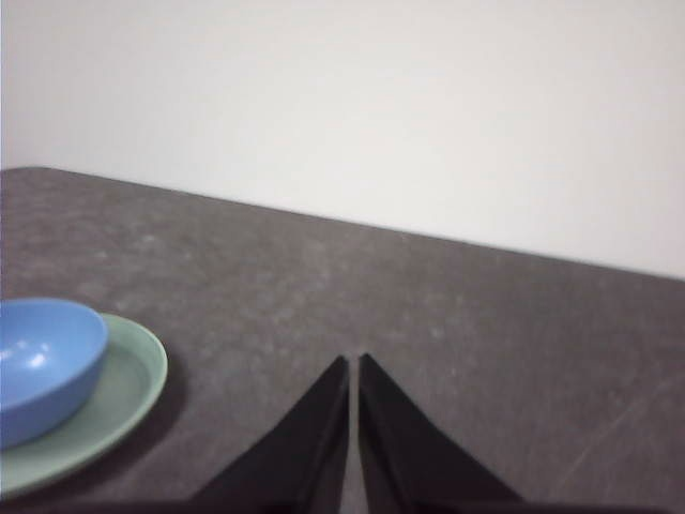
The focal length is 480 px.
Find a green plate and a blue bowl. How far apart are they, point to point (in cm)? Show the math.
Green plate: at (130, 386), depth ~ 39.2 cm
Blue bowl: at (54, 342), depth ~ 38.3 cm
Gap across the image ~ 6.7 cm
Depth gap = 39.2 - 38.3 = 0.9 cm
Straight-line distance = sqrt(gap across the image**2 + depth gap**2) = sqrt(6.7**2 + 0.9**2) = 6.8 cm
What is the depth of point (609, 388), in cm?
43.9
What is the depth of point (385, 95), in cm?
68.4
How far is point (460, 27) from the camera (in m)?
0.625
